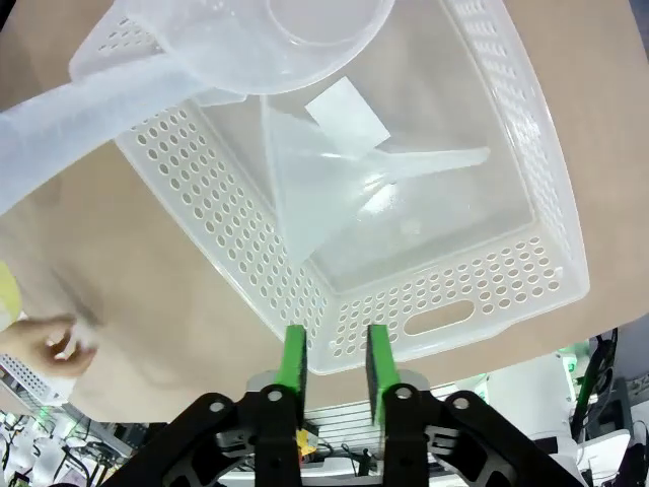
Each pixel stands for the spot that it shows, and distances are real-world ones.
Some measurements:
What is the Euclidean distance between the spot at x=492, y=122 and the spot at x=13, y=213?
That's roughly 549 mm.
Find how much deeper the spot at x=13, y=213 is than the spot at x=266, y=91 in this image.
By about 235 mm.
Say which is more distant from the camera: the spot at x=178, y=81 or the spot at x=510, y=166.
I think the spot at x=510, y=166.
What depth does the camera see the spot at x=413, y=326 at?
About 334 mm.
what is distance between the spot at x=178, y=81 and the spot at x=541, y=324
My estimate is 355 mm.
